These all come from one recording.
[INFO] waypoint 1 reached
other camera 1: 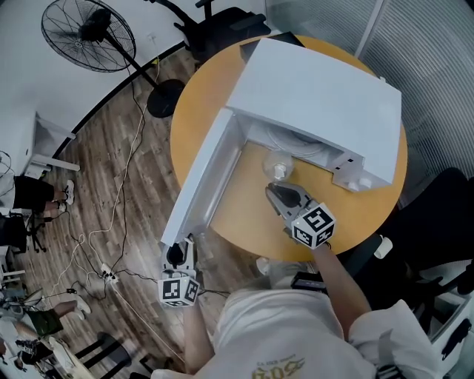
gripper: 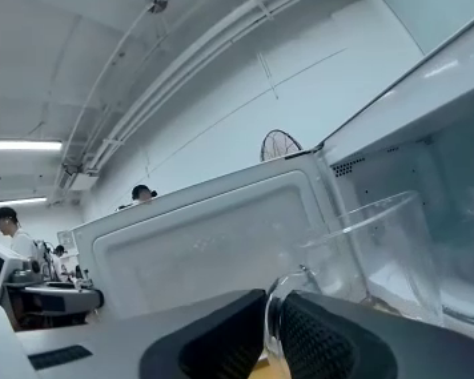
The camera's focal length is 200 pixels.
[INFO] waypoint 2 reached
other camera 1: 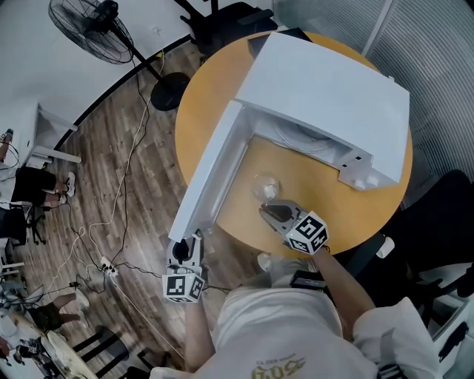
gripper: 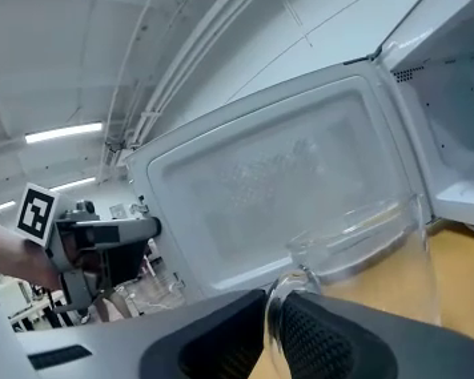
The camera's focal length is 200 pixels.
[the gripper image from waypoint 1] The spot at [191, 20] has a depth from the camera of 2.12 metres.
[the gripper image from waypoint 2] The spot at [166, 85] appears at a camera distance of 2.79 metres.
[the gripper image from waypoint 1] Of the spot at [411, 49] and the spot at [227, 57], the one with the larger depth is the spot at [227, 57].
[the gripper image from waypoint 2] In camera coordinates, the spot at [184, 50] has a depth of 2.20 metres.
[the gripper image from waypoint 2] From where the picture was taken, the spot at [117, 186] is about 4.85 metres away.
